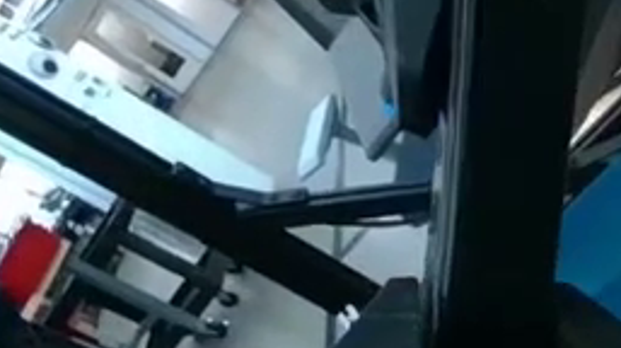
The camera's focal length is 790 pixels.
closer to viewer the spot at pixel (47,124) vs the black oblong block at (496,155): the black oblong block at (496,155)
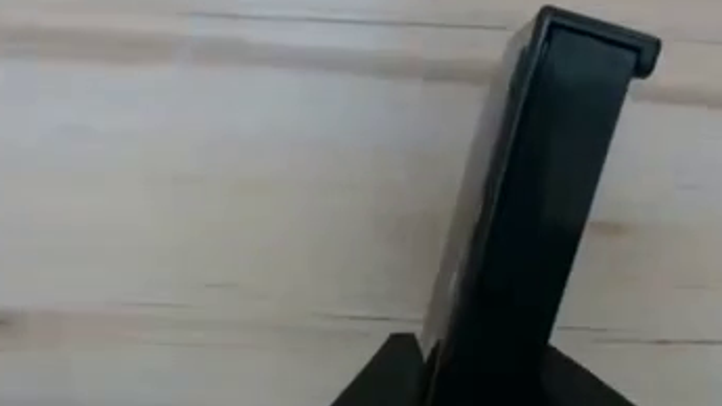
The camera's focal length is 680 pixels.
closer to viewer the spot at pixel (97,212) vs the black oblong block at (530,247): the black oblong block at (530,247)
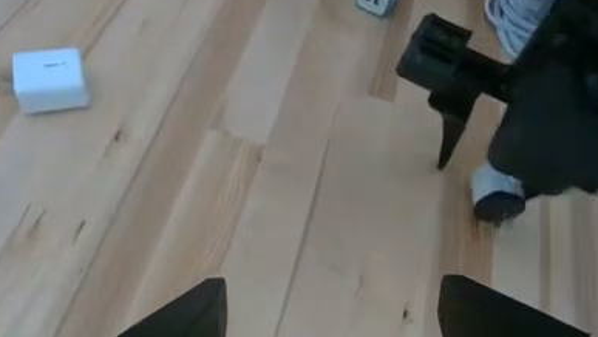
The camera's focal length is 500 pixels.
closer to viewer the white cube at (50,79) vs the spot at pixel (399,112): the white cube at (50,79)
